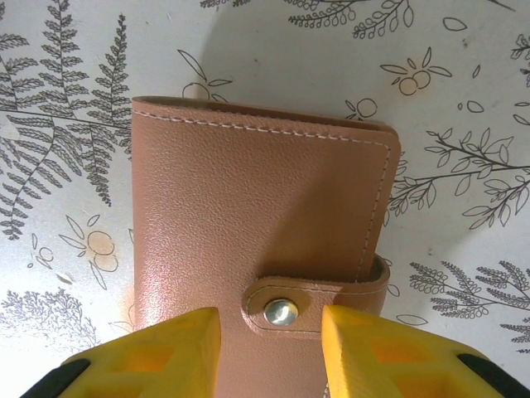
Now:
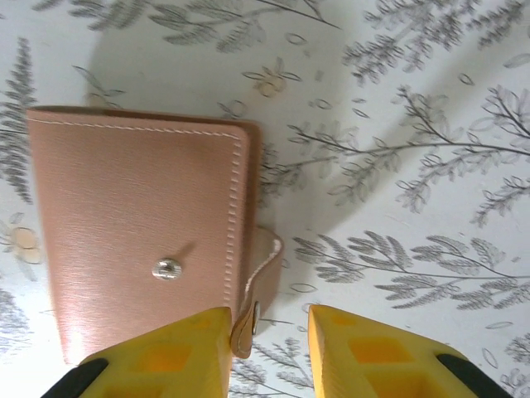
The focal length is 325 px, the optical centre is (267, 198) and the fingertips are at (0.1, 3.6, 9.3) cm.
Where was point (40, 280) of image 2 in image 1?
[112, 289]
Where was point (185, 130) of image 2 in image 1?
[329, 135]
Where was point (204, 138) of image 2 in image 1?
[351, 146]
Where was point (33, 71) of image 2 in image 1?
[127, 54]
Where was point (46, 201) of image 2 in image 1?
[143, 207]
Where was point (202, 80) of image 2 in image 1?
[329, 71]
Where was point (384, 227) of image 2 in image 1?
[525, 258]
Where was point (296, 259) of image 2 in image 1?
[409, 287]
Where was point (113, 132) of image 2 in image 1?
[239, 133]
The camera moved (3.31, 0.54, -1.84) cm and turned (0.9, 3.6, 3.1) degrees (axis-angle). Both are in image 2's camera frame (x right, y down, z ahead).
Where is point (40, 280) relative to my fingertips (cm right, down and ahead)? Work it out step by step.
Same point in image 1: (112, 289)
Lens distortion: small
Without the rotation = (112, 289) rotated by (-0.9, -3.6, -3.1) degrees = (91, 307)
Disparity in x = 91 - 40 = 51 px
Pixels from centre = 91 - 267 = -176 px
Depth = (focal length * move right - pixels from centre * move ahead) / disparity = (325 * 3.31 - (-176) * (-1.84)) / 51 = (1075.75 - 323.84) / 51 = 751.91 / 51 = 14.7 cm
Right of the camera: about -10.4 cm
Down from the camera: about 3.8 cm
Offset = (right, down, depth) - fingertips = (-10.4, 3.8, 14.7) - (0.1, 3.6, 9.3) = (-10.5, 0.2, 5.4) cm
Between the fingers? no
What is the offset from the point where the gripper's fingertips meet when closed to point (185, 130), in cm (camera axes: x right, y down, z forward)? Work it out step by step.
Same point in image 1: (329, 135)
Lens distortion: small
Without the rotation = (329, 135) rotated by (-0.9, -3.6, -3.1) degrees = (305, 138)
Disparity in x = 305 - 185 = 120 px
Pixels from centre = 305 - 267 = 38 px
Depth = (focal length * move right - pixels from centre * move ahead) / disparity = (325 * 3.31 - 38 * (-1.84)) / 120 = (1075.75 - (-69.92)) / 120 = 1145.67 / 120 = 9.5 cm
Right of the camera = (x - centre x) * depth / focal length = (185 - 267) * 9.5 / 325 = -2.4 cm
Down from the camera = (y - centre y) * depth / focal length = (130 - 198) * 9.5 / 325 = -2.0 cm
Offset = (right, down, depth) - fingertips = (-2.4, -2.0, 9.5) - (0.1, 3.6, 9.3) = (-2.5, -5.6, 0.2) cm
Between the fingers? no
